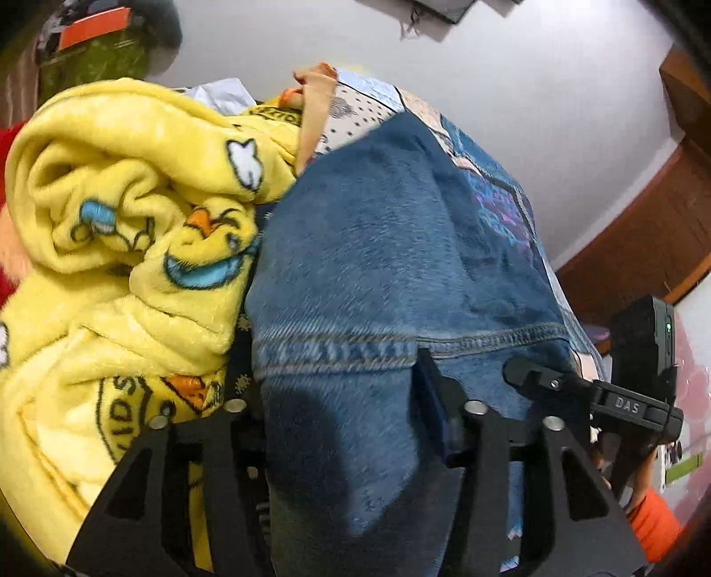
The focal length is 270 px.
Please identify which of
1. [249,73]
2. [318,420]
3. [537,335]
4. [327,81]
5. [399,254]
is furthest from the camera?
[249,73]

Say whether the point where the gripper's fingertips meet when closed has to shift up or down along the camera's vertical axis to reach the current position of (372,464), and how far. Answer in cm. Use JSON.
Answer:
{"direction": "down", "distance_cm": 2.0}

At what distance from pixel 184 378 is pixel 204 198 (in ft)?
0.33

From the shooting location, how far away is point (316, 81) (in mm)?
274

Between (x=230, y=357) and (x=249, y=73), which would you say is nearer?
(x=230, y=357)

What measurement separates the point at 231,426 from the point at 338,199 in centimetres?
9.5

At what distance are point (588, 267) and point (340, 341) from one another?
7.928 ft

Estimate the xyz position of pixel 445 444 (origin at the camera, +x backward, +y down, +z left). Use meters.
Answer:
(-0.065, 0.045, -0.025)

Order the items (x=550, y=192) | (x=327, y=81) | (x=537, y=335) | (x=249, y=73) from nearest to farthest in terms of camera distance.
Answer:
(x=537, y=335)
(x=327, y=81)
(x=249, y=73)
(x=550, y=192)

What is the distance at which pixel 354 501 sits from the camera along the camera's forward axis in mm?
65

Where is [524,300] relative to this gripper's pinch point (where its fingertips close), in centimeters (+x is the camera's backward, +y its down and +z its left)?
(-2.1, -2.6, -10.8)

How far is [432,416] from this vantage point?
0.08 m

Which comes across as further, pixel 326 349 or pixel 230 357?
pixel 230 357

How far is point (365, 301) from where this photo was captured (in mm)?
95

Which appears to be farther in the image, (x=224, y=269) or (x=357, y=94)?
(x=357, y=94)

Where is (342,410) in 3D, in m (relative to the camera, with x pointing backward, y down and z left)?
(-0.077, 0.037, 0.004)

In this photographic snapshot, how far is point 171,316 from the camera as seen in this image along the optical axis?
114mm

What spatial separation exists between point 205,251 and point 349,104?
25.4cm

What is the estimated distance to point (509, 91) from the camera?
0.90 m

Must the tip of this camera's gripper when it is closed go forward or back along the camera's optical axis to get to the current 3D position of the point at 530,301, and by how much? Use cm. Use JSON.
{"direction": "forward", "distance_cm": 2.2}

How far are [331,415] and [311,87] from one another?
0.34 meters

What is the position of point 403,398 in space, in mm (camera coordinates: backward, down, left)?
(-87, 38, -16)

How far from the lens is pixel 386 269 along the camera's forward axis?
105mm

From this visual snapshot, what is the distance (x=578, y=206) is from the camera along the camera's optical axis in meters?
1.44

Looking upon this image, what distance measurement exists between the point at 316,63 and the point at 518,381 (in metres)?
1.22

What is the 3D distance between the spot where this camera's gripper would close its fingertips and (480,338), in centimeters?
6.6

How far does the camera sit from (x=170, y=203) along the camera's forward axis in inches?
4.83
